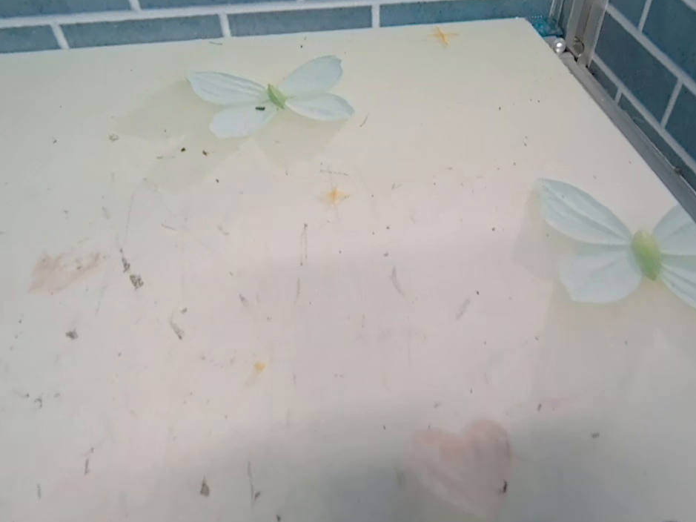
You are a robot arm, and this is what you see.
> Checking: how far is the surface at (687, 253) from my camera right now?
231 mm
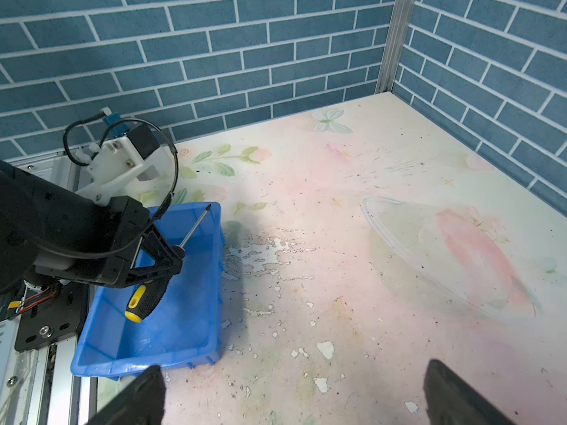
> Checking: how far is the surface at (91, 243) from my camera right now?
191 mm
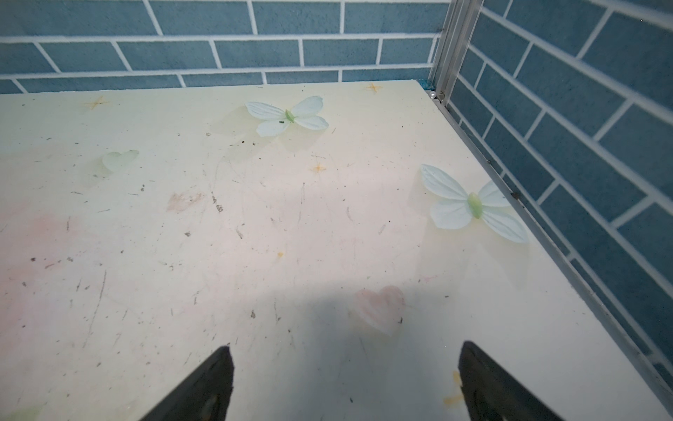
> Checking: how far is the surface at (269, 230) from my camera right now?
204 mm
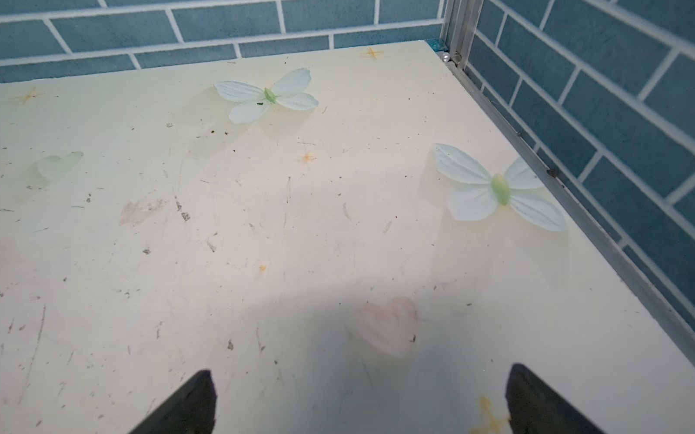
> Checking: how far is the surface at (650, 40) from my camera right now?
201 mm
